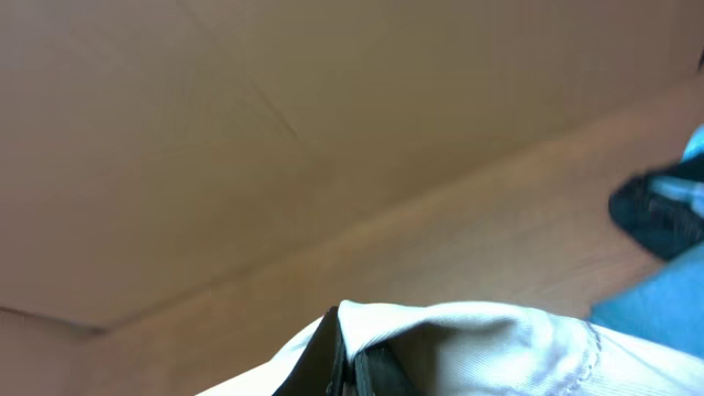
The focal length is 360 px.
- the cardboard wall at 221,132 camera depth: 566 mm
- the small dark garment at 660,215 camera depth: 502 mm
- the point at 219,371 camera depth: 729 mm
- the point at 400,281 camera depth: 655 mm
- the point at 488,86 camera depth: 582 mm
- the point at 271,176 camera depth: 651 mm
